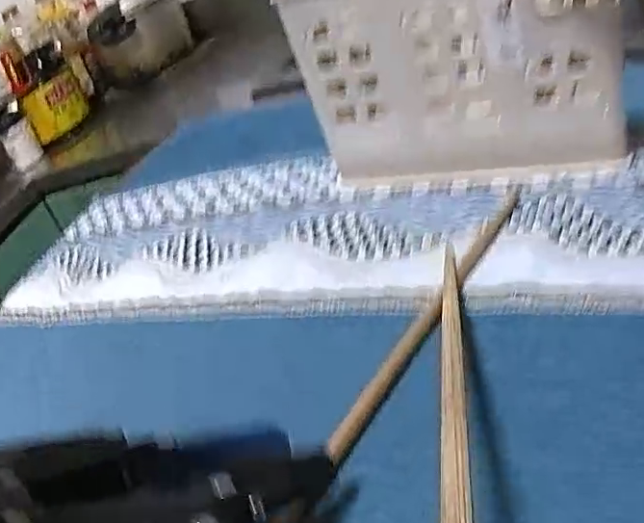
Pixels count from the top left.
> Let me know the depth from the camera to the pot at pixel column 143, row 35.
1.091 m
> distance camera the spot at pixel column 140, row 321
0.368 m
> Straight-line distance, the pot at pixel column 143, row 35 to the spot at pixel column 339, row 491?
1.098 m
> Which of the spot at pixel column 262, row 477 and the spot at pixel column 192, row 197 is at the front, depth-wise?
the spot at pixel column 262, row 477
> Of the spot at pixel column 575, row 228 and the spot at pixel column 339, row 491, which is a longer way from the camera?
the spot at pixel column 575, row 228
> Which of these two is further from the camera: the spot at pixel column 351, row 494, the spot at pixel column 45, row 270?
the spot at pixel column 45, row 270
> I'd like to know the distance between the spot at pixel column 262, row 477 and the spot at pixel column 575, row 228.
0.206 m
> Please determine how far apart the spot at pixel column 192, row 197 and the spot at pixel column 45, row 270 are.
0.154 m
